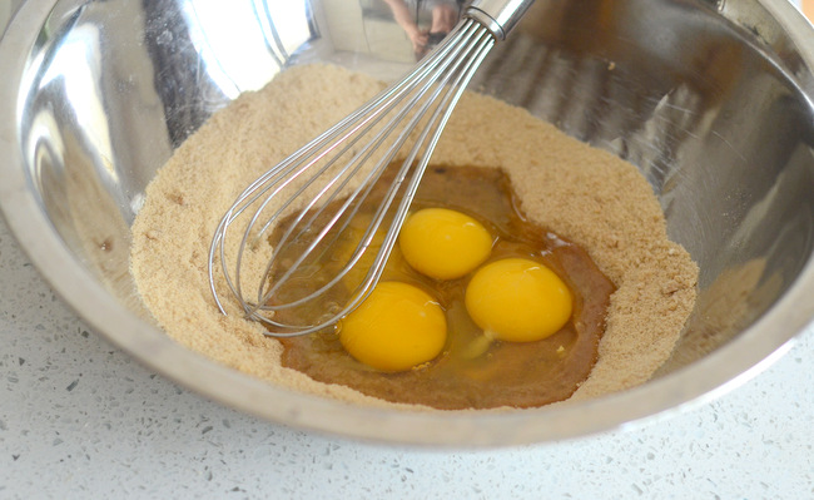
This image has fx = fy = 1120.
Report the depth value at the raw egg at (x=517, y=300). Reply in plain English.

It's 41.7 cm away.

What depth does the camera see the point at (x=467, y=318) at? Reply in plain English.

Looks like 43.1 cm.

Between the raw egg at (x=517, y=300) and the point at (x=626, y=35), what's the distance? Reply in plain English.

I'd say 13.7 cm.

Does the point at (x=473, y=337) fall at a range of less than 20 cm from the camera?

Nope.

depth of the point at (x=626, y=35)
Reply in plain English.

Somewhere near 47.9 cm.

